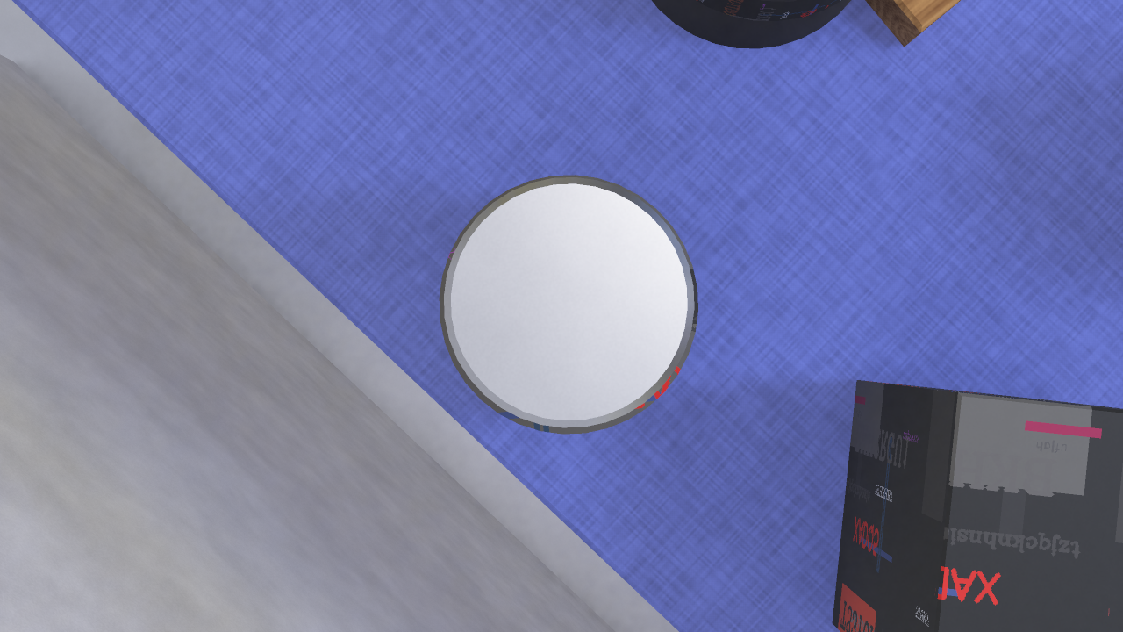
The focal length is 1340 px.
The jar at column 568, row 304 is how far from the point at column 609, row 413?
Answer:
3.1 cm
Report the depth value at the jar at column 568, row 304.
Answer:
35.1 cm
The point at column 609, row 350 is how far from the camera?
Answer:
35.0 cm
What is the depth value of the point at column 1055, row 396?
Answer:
45.9 cm
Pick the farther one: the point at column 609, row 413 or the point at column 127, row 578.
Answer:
the point at column 127, row 578
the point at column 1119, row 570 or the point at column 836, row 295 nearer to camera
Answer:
the point at column 1119, row 570
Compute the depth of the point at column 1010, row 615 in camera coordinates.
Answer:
33.9 cm
